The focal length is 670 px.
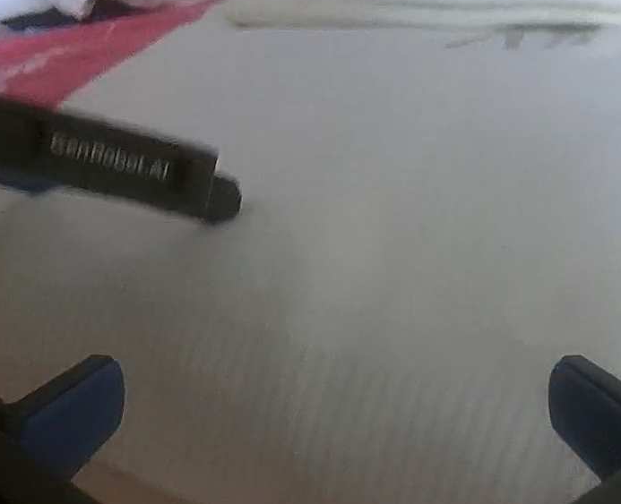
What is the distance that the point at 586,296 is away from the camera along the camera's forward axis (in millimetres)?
180

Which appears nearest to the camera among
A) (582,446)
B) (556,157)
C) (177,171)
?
(582,446)

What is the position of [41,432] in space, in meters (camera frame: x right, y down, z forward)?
(-0.042, 0.029, 0.096)

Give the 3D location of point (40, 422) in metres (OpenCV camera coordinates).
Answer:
(-0.042, 0.027, 0.096)

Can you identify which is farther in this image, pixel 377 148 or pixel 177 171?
pixel 377 148

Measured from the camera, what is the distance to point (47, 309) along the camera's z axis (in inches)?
9.66

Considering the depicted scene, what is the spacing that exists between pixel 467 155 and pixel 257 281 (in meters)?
0.096

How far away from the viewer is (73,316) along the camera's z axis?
239mm

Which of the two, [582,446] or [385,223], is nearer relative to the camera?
[582,446]

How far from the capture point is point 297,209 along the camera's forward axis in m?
0.244

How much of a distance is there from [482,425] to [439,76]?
0.211m

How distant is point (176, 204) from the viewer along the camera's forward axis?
192 mm

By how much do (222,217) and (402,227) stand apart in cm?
6.6

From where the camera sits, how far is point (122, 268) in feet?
0.804

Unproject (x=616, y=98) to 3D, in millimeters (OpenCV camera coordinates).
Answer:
(136, -67, 271)

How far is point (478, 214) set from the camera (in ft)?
0.720

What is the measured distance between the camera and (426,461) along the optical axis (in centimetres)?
17.0

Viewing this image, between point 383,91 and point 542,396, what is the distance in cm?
20.1

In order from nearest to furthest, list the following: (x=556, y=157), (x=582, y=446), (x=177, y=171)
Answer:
(x=582, y=446) < (x=177, y=171) < (x=556, y=157)

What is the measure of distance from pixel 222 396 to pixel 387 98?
175 mm

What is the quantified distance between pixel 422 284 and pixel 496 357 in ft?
0.117

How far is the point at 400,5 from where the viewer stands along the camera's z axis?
42.5 centimetres

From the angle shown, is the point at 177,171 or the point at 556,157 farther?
the point at 556,157
